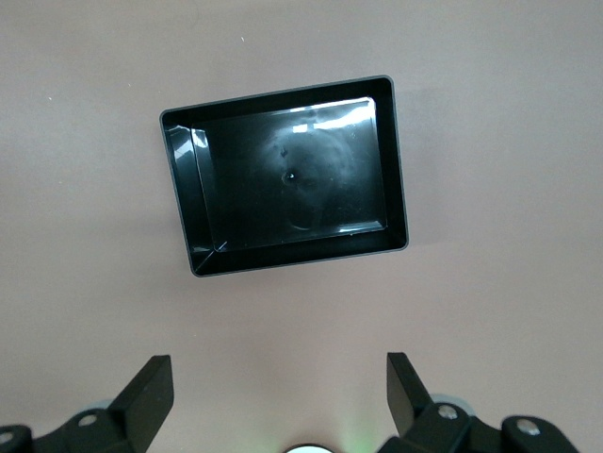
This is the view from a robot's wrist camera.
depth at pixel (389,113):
20.8 in
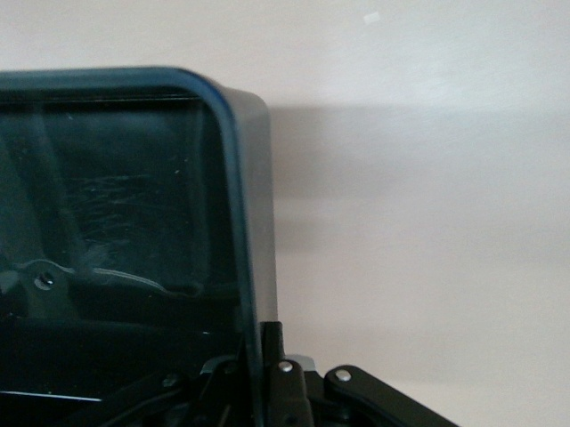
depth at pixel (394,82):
10.5 in
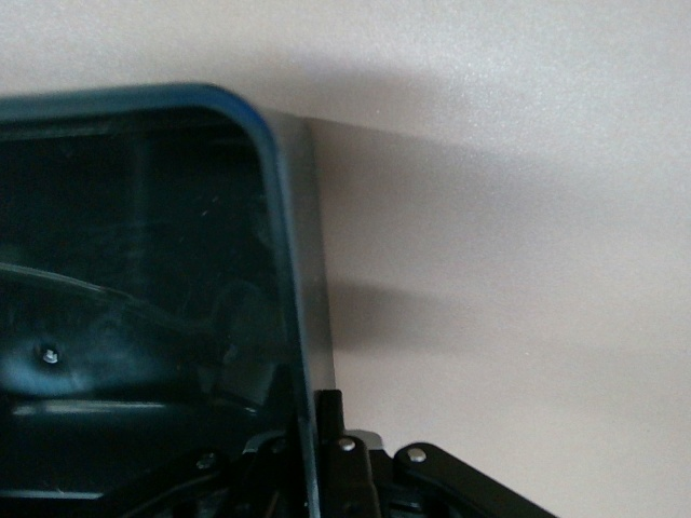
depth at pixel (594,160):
6.5 in
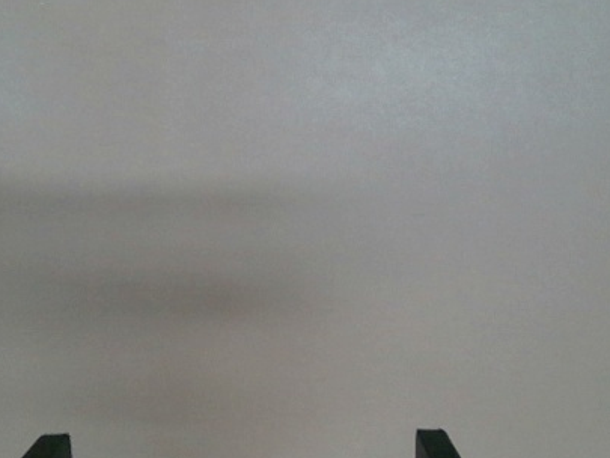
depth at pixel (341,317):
22.4 in
